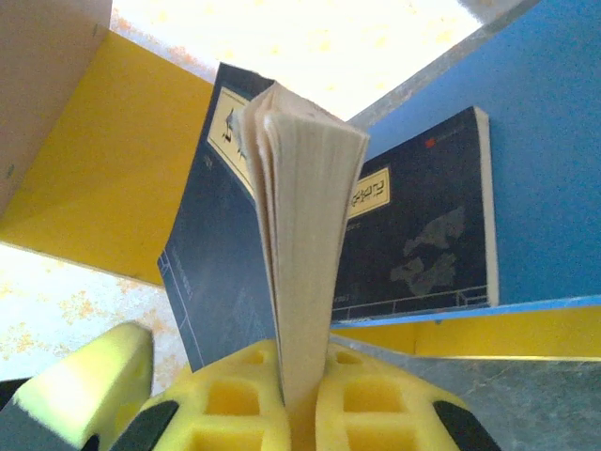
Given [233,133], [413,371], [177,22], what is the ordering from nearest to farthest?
1. [233,133]
2. [413,371]
3. [177,22]

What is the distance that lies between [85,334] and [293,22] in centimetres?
62.0

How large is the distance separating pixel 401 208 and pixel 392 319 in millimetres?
79

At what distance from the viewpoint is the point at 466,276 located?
0.661ft

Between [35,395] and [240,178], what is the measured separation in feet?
0.33

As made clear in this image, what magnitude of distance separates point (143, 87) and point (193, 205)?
0.593ft

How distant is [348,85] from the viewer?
0.68 m

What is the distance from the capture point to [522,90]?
22.4 cm

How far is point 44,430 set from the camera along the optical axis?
10.7 cm

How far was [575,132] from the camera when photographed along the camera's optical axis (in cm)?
18.6

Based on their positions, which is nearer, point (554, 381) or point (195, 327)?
point (195, 327)

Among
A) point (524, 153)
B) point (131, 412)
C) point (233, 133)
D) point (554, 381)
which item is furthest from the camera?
point (554, 381)

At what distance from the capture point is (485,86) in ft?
0.83

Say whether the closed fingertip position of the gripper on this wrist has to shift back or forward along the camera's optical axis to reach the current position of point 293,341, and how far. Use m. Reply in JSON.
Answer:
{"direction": "back", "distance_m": 0.029}

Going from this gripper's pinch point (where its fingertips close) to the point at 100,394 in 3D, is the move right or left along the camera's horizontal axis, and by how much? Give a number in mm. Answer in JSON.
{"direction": "left", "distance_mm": 62}

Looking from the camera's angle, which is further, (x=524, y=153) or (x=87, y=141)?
(x=87, y=141)

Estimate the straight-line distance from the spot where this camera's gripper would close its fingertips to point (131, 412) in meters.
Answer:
0.07

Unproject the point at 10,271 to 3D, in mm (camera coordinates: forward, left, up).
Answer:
(578, 467, -77)

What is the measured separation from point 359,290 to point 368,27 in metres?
0.45

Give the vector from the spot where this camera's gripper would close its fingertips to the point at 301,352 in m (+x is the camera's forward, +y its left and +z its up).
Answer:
(-0.028, 0.001, 0.012)

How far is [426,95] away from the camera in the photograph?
1.022 feet

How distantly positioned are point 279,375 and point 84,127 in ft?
0.94

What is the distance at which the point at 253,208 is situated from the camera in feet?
0.46

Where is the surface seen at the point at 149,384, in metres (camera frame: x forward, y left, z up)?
(0.132, 0.056, -0.059)

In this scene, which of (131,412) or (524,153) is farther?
(524,153)

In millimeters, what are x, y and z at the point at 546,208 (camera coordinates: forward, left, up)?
(185, -123, 7)

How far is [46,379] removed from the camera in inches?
4.52
